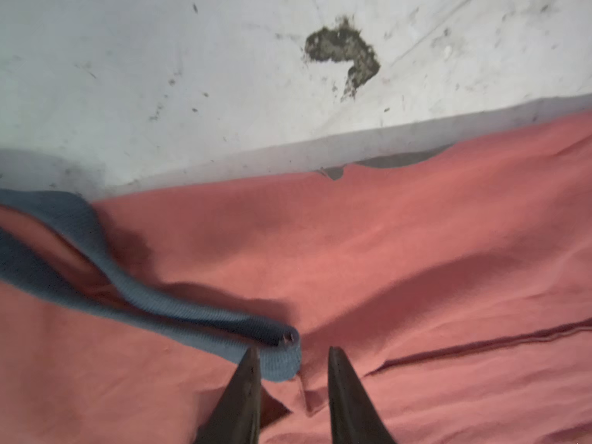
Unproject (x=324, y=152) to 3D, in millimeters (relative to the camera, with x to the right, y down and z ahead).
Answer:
(13, -29, 116)

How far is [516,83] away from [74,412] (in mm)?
263

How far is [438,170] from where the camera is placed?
0.385 feet

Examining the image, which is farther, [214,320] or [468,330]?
[468,330]

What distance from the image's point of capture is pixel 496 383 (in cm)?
16.9

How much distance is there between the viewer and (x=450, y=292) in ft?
0.45

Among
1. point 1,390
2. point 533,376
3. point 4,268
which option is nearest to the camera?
point 4,268

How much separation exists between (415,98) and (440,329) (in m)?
0.12

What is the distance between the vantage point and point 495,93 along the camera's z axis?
0.11m

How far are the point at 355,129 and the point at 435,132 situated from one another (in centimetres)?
3.8

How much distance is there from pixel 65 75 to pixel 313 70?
0.10 meters

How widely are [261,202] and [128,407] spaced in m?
0.14

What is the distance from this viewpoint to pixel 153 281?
11.7cm

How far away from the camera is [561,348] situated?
6.46 inches

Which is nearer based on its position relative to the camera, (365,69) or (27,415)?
(365,69)

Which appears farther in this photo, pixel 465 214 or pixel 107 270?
pixel 465 214

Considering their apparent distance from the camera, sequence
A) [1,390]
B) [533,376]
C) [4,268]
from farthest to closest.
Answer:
[533,376] → [1,390] → [4,268]

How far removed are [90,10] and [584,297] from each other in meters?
0.28

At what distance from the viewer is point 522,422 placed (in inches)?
7.36

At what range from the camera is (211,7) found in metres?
0.10

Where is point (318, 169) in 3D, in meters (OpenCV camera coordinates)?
(0.010, -0.022, 0.117)

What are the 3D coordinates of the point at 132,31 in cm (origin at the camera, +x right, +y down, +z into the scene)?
(-6.1, -6.7, 9.6)

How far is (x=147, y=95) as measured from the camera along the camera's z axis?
0.10 metres
